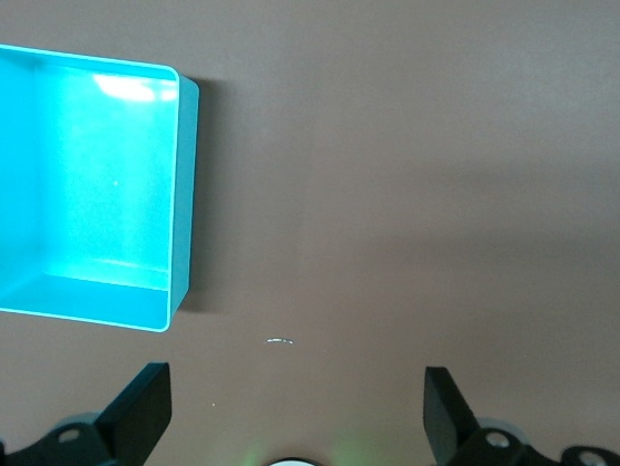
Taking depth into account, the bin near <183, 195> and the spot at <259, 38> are 22.4 cm apart.
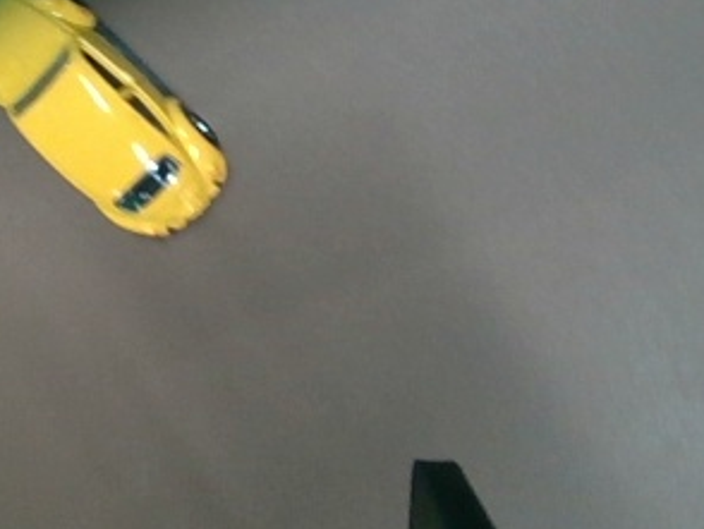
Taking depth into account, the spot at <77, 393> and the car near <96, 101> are 12.7 cm apart.
